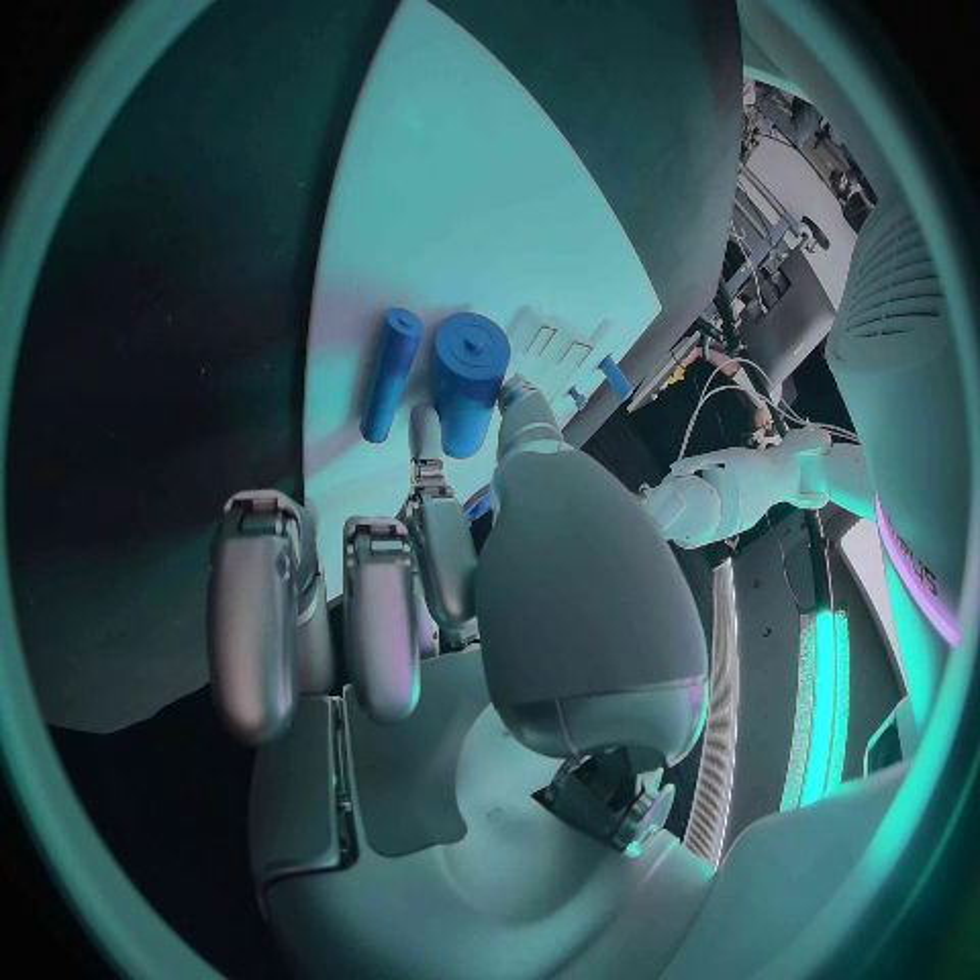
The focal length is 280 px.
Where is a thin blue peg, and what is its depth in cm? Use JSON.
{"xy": [388, 372], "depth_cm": 9.5}
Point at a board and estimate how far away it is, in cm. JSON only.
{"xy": [482, 184], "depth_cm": 7.2}
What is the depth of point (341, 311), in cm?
7.8
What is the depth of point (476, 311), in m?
0.120
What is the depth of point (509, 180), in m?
0.075
